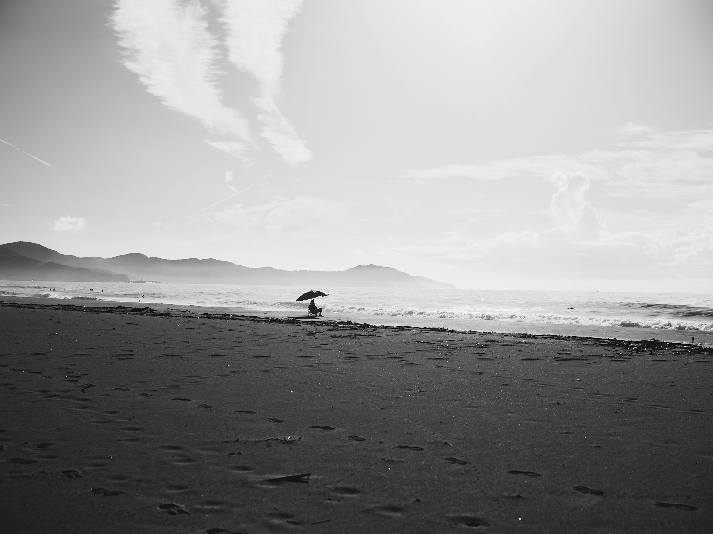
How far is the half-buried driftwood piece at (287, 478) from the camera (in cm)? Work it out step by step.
Edge pixels: (265, 481), (310, 476)
Actual size ≈ 39.1 cm
Size in pixels = √((310 − 265)² + (481 − 476)²) = 45 px
Focal length ≈ 430 px
Depth = focal length × actual size ÷ size in pixels = 430 × 39.1 ÷ 45 = 373.6 cm
